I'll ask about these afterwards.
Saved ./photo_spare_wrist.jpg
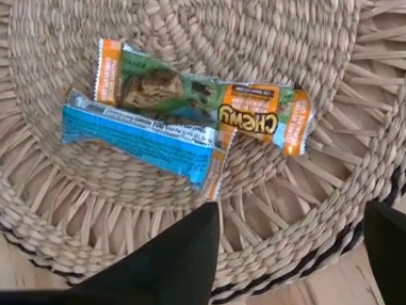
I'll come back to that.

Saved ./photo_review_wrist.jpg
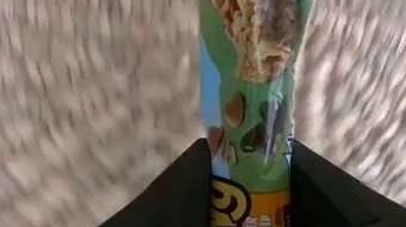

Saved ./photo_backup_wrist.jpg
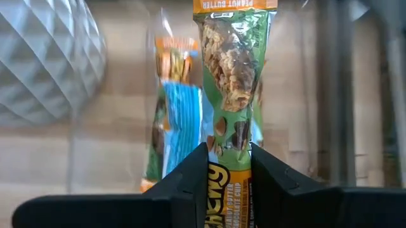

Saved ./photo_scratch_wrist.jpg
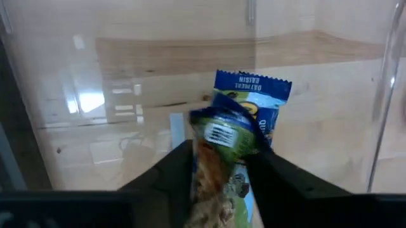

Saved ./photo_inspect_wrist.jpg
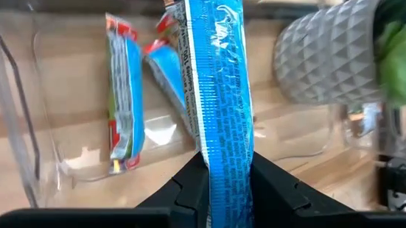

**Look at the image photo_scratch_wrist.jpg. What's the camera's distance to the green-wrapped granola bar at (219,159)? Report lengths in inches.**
about 3.3 inches

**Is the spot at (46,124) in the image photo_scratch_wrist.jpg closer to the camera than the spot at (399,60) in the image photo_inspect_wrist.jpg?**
yes

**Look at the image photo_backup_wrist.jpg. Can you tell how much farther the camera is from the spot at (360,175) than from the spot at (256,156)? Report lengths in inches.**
about 3.3 inches

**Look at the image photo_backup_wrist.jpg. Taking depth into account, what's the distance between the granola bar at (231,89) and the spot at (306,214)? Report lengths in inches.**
about 1.9 inches

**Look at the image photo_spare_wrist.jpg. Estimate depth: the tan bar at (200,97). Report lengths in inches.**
about 7.8 inches

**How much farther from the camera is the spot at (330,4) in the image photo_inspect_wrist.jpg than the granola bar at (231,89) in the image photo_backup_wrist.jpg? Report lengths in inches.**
12.9 inches

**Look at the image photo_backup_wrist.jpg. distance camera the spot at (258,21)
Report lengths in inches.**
about 3.2 inches

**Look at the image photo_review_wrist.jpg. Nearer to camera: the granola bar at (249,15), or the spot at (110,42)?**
the granola bar at (249,15)

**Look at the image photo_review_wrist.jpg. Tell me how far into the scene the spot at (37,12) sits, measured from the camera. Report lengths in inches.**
about 5.4 inches

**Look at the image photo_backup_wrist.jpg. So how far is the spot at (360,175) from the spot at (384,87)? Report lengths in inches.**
about 3.1 inches

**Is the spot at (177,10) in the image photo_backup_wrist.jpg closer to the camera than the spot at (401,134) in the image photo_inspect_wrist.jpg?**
yes

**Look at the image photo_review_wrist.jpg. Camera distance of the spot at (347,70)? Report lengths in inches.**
about 5.5 inches

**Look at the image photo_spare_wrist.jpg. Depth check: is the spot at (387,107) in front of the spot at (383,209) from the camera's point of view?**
no

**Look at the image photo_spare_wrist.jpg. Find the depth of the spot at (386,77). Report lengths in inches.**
about 7.4 inches

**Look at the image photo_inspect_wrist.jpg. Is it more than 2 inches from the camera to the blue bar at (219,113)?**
yes

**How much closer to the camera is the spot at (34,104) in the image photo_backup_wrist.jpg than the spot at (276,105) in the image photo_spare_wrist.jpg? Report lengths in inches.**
1.8 inches

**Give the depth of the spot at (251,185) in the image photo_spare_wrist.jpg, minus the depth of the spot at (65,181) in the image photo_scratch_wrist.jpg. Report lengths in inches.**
2.6 inches

